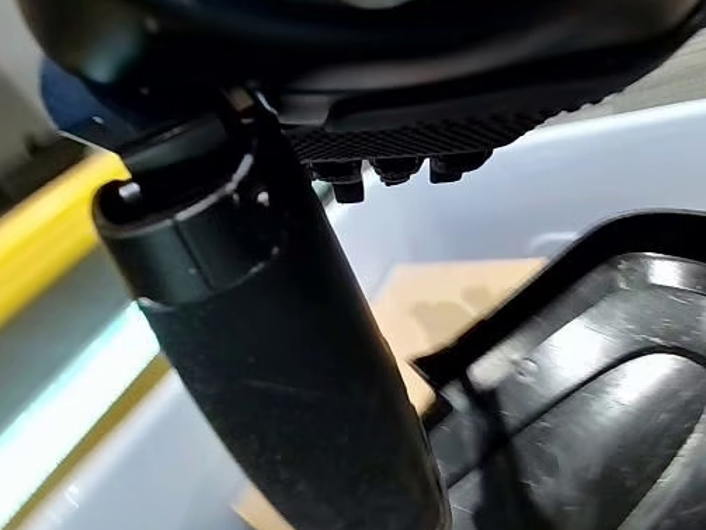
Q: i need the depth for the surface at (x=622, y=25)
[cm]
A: 4.7 centimeters
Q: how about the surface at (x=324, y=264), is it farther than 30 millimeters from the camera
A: yes
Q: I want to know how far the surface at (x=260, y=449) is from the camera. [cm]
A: 7.1 centimeters
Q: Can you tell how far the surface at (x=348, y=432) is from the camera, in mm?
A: 72 millimeters
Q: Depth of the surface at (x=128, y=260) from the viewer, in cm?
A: 5.6 centimeters
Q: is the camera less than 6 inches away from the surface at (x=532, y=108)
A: yes
